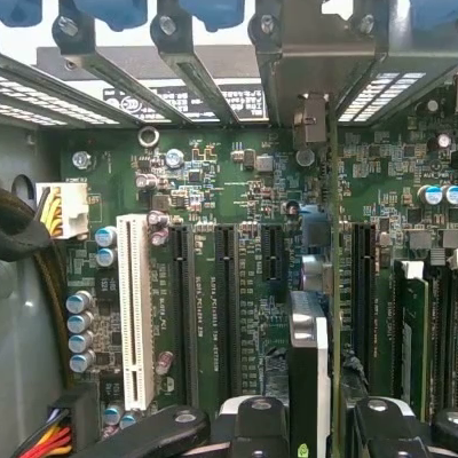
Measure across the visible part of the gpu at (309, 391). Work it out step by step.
Actual size: about 1.2 cm
Edges: (289, 392), (330, 391)
Size in the image = sqrt((330 - 289)^2 + (392 - 391)^2) = 41 px
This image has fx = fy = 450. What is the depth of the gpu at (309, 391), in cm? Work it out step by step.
Distance from the camera = focal length * actual size / size in the image = 450 * 1.2 / 41 = 13.2 cm
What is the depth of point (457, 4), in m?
0.08
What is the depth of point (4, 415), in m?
0.17
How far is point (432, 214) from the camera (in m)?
0.20
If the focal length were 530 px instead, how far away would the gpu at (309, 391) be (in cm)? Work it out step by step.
Distance from the camera = focal length * actual size / size in the image = 530 * 1.2 / 41 = 15.5 cm
